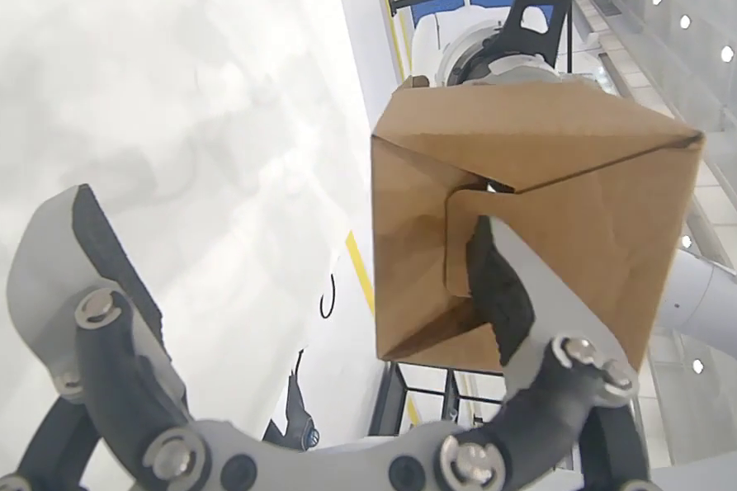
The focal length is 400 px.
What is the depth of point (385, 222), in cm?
13.1
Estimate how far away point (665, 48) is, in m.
5.364
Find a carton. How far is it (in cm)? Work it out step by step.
Position in the image: (566, 218)
Edge pixels: (373, 226), (683, 224)
Size in the image = sqrt((683 - 373)^2 + (226 - 224)^2) = 310 px
Physical size: about 8.7 cm
Depth = focal length * physical size / size in the image = 400 * 8.7 / 310 = 11.2 cm
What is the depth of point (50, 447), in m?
0.070
